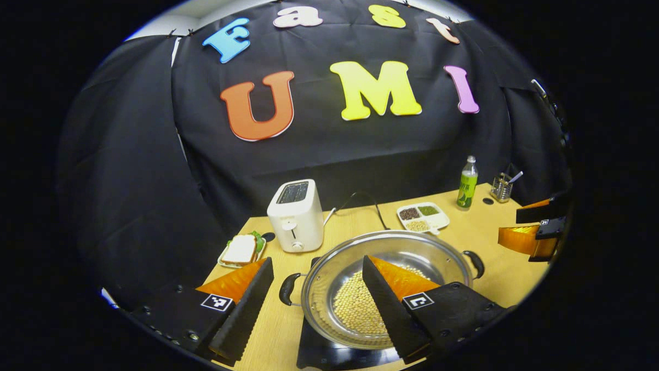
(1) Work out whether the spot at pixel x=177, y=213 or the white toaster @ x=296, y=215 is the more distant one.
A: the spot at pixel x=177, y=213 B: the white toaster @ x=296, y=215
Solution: A
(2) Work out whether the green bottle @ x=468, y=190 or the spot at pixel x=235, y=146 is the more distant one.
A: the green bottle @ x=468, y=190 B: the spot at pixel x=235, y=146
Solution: B
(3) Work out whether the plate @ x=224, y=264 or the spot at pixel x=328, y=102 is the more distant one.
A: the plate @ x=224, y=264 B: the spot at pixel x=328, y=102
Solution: B
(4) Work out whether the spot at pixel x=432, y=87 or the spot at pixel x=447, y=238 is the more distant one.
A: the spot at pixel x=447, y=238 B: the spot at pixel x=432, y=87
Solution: B
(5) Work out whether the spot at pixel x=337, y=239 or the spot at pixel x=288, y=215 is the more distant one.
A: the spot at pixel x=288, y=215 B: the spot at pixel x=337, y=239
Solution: B
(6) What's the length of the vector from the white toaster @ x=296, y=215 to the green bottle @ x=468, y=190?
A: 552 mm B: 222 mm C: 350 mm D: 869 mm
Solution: A
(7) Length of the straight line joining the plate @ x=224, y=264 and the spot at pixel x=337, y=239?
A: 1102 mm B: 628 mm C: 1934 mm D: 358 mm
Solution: D
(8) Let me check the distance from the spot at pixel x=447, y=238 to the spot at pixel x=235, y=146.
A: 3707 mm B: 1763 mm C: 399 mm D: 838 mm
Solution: D
